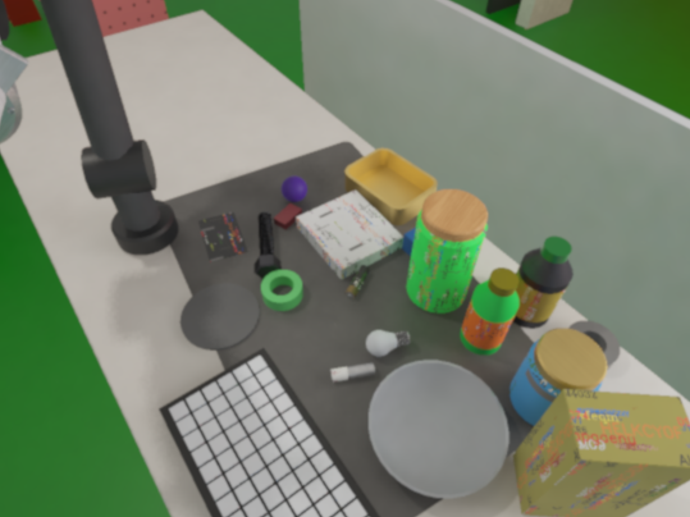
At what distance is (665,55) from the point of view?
90.21 inches

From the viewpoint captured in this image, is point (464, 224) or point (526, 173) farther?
point (526, 173)

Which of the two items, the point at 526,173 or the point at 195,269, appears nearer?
the point at 195,269

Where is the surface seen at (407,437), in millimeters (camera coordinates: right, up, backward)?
(67, -191, -535)

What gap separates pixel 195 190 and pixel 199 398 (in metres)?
0.36

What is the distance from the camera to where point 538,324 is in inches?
24.41

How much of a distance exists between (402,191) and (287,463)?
44.6 centimetres

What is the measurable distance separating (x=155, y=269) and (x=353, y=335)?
0.29 metres

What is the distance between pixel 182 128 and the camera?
894 mm

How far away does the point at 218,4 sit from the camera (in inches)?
102.25

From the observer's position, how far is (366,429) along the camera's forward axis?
54.4 centimetres

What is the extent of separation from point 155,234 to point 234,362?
21.9 cm

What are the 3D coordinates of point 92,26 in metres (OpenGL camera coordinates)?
(-0.273, 0.252, -0.537)

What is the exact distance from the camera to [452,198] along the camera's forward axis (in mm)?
559

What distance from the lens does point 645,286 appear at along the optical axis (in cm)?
87.6

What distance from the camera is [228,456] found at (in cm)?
50.9

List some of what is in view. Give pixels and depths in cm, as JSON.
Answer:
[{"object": "ball", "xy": [293, 188], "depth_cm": 74.2}, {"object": "bottle", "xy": [542, 282], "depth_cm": 56.1}, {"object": "tray", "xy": [391, 184], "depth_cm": 79.5}, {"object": "coaster", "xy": [219, 316], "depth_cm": 63.2}]

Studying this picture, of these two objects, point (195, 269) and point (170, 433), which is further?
point (195, 269)
